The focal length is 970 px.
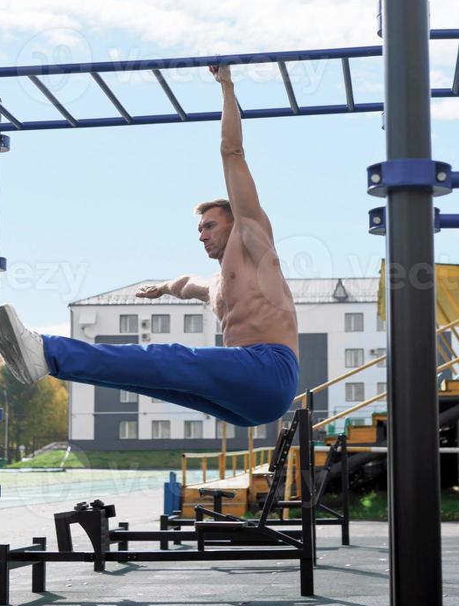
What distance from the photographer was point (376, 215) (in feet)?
7.21

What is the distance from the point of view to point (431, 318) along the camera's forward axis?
6.33 feet

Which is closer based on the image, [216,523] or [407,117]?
[407,117]

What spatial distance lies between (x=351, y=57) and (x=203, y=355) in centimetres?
138

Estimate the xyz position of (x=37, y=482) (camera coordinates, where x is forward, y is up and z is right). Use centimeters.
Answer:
(3016, -555, -595)

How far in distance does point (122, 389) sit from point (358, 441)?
9.34 meters

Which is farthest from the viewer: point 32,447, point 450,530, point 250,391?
point 32,447

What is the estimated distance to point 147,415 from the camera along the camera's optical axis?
48992mm

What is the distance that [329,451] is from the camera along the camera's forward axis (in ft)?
31.9

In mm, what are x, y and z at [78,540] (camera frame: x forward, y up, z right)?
(9974, -2434, -1548)

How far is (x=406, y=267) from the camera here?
194 cm

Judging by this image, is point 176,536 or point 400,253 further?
point 176,536

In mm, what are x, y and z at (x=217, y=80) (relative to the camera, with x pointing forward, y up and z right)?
(3482, 803, -43)

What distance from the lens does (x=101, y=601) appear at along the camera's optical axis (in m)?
5.78

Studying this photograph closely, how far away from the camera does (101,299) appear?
4921 cm

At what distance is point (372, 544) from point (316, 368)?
129 ft

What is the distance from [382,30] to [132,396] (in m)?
48.5

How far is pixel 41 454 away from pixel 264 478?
48906 mm

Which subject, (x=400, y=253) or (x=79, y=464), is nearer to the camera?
(x=400, y=253)

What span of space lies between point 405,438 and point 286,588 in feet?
15.1

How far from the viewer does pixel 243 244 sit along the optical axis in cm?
372

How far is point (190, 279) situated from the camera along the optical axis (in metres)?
4.49

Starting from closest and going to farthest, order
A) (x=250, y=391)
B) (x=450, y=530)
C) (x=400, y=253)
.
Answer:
(x=400, y=253) < (x=250, y=391) < (x=450, y=530)
